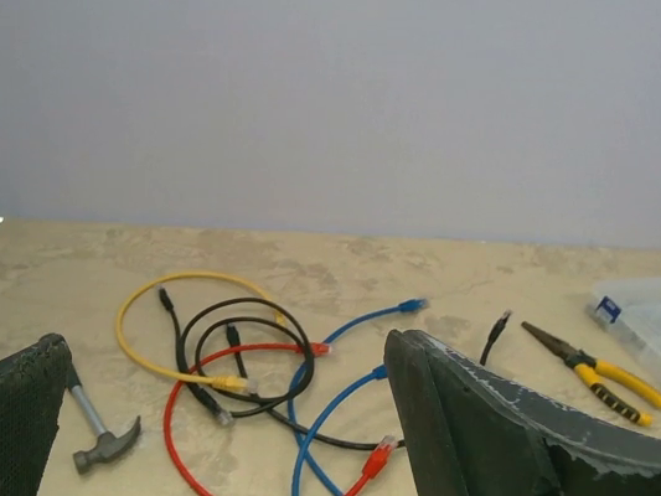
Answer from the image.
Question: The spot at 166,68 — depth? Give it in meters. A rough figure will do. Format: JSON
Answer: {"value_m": 0.62}

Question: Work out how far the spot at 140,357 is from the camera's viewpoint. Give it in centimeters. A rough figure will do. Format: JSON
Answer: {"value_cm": 52}

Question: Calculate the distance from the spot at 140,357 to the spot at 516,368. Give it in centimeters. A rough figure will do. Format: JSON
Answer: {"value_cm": 41}

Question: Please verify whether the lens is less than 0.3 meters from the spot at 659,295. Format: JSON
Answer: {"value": false}

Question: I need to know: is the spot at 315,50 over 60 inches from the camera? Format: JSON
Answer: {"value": false}

